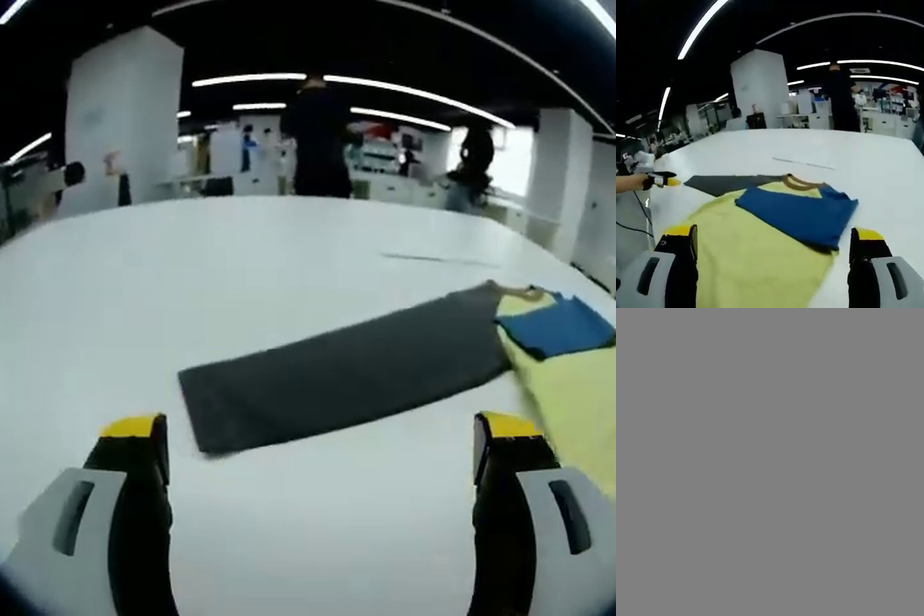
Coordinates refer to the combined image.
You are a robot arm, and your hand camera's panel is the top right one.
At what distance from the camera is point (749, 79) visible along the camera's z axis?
9.949ft

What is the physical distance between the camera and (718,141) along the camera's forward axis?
1288 millimetres

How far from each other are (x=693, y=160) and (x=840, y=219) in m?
0.956

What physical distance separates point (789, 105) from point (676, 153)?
88.63 inches

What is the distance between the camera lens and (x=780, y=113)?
3.240 m

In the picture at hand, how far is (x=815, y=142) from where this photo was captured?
72.9 cm

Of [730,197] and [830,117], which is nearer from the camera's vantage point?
[730,197]

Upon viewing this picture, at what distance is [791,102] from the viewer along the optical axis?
105.26 inches

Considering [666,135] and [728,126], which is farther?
[666,135]

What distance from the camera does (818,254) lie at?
175mm

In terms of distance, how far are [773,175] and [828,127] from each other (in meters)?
2.127

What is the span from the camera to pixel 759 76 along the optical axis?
284.8 cm

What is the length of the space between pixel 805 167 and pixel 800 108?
2279 millimetres

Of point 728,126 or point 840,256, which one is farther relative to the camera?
point 728,126

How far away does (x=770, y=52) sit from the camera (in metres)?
2.946

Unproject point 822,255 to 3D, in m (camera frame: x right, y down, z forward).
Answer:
(0.090, 0.171, 0.171)

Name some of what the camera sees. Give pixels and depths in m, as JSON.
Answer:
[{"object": "template", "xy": [804, 161], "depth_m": 0.537}, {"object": "garment", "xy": [751, 247], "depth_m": 0.216}]

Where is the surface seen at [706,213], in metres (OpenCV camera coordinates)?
(-0.176, 0.163, 0.320)
